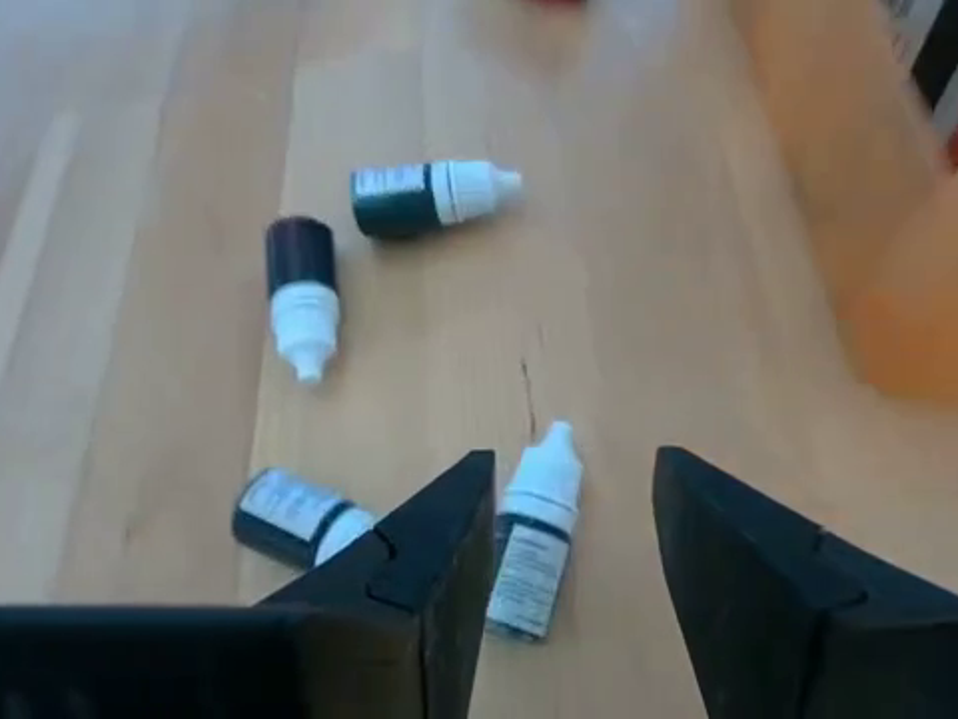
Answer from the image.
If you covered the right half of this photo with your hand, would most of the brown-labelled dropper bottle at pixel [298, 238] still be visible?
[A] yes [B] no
[A] yes
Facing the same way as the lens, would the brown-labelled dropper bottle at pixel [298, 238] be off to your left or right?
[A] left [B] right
[A] left
